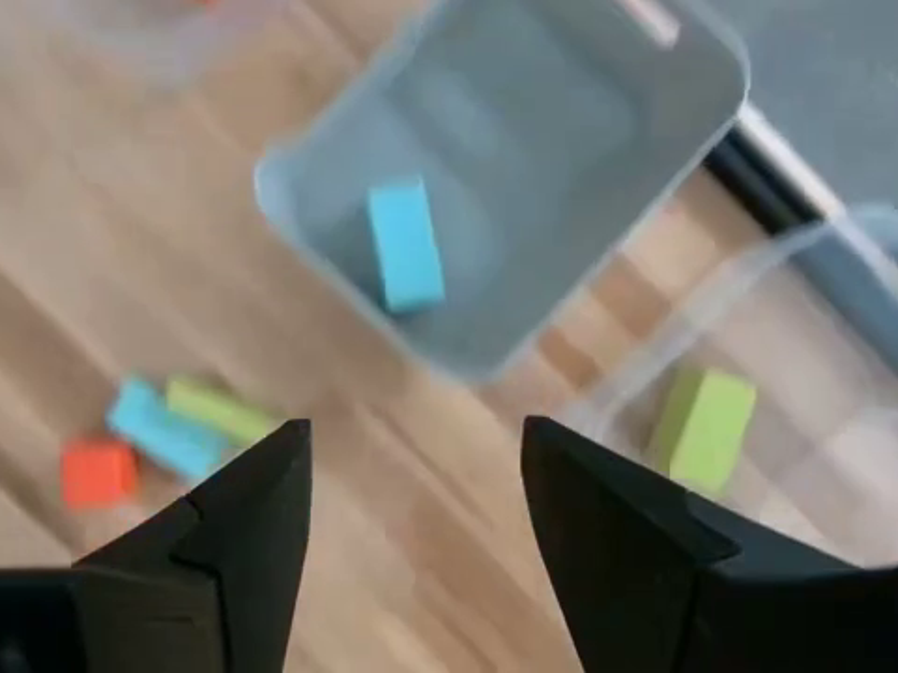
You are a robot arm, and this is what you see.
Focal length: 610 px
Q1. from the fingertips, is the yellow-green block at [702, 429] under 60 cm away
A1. yes

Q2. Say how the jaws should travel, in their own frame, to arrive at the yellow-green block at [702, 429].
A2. right: 16.3 cm / down: 9.8 cm / forward: 18.1 cm

